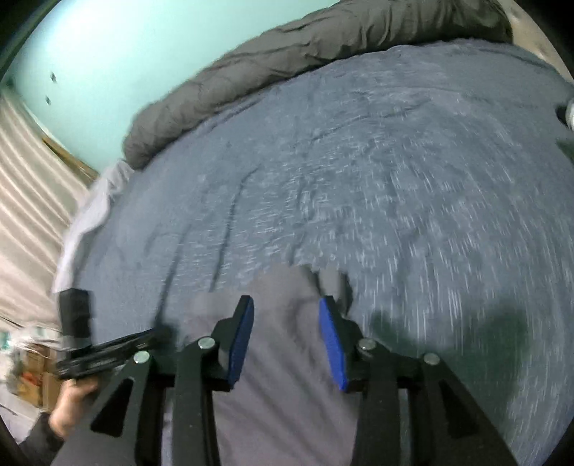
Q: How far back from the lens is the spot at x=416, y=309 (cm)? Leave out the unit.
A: 14.6
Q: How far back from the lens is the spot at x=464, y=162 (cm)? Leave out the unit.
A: 17.2
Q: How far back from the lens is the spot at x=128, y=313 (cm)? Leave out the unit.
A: 34.4
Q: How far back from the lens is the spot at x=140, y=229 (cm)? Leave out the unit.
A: 50.2
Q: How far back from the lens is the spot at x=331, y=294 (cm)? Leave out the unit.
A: 18.0
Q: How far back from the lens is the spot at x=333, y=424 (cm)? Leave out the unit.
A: 12.7
